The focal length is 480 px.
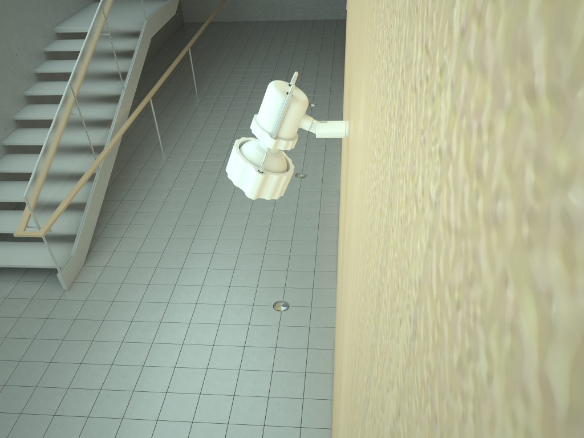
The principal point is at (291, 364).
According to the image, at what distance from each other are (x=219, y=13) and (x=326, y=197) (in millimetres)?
10625

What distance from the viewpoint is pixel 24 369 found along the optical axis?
484 centimetres

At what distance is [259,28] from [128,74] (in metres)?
8.18

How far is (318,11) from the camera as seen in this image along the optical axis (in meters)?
13.6

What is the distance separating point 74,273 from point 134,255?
74 cm

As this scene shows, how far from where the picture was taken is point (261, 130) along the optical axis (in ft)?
2.65

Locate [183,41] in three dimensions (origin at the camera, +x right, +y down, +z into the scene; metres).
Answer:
(-2.85, -8.46, 12.72)

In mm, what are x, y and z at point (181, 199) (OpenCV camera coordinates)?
(-1607, -2399, 7057)

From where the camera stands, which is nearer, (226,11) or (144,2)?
(144,2)

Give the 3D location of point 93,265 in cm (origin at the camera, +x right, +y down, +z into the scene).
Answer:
(-246, -122, 601)

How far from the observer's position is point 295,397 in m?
4.48

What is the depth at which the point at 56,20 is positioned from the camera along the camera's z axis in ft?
25.9

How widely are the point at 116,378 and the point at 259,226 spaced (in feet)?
9.71

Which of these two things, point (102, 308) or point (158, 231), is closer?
point (102, 308)

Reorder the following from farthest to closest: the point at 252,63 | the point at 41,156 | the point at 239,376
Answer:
the point at 252,63 → the point at 41,156 → the point at 239,376

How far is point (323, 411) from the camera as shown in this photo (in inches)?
171

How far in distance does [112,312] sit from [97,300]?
0.32 metres

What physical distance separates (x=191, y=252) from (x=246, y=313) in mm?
1434

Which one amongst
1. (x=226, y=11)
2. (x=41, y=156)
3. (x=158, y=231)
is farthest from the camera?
(x=226, y=11)

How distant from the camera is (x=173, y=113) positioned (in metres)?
9.33

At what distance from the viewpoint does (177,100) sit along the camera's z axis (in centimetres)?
982

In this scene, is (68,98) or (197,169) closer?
(68,98)

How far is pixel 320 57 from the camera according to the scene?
37.4ft
